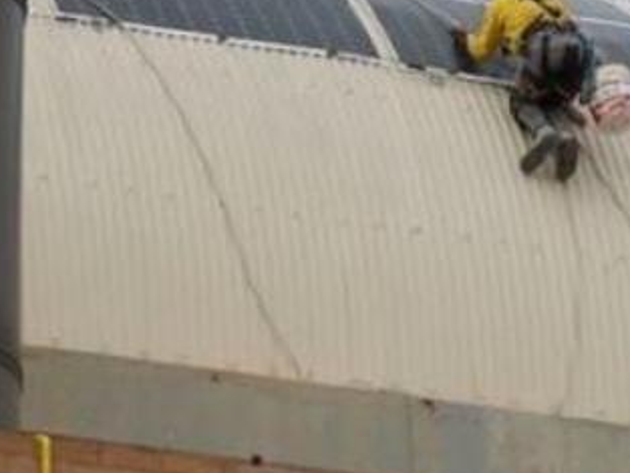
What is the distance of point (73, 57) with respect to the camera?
39.4 meters

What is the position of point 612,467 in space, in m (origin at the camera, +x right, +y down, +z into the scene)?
(1.91, 1.49, 38.57)

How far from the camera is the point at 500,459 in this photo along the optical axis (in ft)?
125

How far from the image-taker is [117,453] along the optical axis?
27.4 m

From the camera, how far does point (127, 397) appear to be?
37.2 m

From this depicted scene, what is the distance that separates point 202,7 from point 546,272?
310 centimetres

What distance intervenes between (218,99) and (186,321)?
6.94ft

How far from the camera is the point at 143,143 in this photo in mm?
38865

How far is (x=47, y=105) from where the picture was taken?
3870 centimetres

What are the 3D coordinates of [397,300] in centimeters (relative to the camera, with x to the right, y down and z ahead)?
(53, 42, 3881)

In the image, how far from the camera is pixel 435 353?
3874cm

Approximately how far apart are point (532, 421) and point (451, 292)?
3.70 feet

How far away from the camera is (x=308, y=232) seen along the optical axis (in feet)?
128

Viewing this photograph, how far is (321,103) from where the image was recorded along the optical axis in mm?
39966

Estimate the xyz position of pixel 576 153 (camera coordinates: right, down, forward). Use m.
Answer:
(1.76, -0.56, 40.45)

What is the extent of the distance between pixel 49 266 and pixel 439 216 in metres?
3.13

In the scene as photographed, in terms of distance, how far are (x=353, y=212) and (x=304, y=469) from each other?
36.5ft

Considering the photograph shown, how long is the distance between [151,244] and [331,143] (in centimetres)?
194
